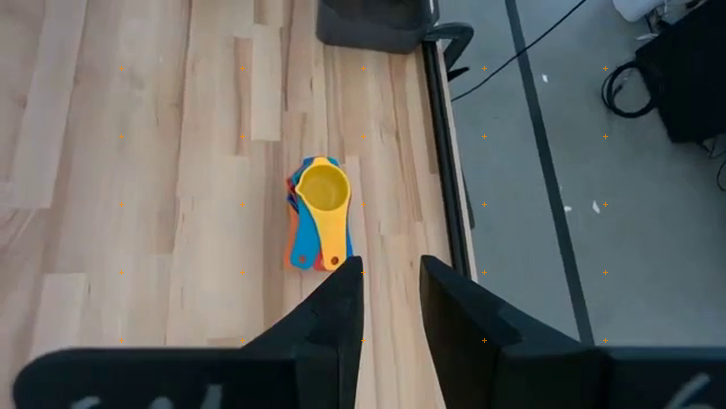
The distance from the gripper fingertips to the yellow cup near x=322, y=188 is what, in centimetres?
about 37.2 centimeters

